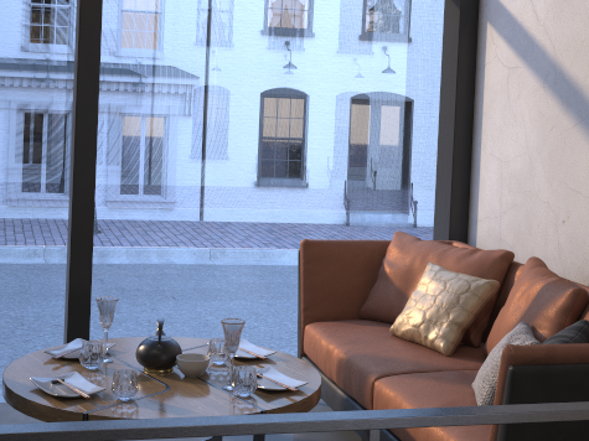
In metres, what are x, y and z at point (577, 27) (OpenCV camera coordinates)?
(1.15, -0.78, 4.40)

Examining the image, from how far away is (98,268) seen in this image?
518cm

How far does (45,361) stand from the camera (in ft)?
13.1

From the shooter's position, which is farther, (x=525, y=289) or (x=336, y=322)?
(x=336, y=322)

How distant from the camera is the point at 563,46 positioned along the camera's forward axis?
451 centimetres

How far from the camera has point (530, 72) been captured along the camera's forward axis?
4795 millimetres

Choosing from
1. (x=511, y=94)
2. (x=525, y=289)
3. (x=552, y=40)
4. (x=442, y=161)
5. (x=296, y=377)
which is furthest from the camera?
(x=442, y=161)

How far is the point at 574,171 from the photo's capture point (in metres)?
4.43

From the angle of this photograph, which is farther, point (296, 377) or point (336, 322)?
point (336, 322)

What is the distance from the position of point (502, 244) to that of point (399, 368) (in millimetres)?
1093

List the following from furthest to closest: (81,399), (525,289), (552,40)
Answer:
1. (552,40)
2. (525,289)
3. (81,399)

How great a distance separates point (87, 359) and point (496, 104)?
2.32 metres

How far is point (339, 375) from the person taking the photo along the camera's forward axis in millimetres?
4497

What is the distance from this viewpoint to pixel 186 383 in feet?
12.4

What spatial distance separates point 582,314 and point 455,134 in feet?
5.74

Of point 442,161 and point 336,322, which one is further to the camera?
point 442,161

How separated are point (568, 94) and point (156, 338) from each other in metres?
1.94

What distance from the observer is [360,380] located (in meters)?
4.28

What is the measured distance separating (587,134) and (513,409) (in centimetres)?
247

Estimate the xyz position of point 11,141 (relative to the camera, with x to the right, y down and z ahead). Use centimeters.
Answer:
(-129, -36, 500)

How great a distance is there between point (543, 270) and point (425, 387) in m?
0.67

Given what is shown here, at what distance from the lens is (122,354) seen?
4.12 meters

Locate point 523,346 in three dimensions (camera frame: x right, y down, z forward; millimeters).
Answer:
(644, 351, 3124)
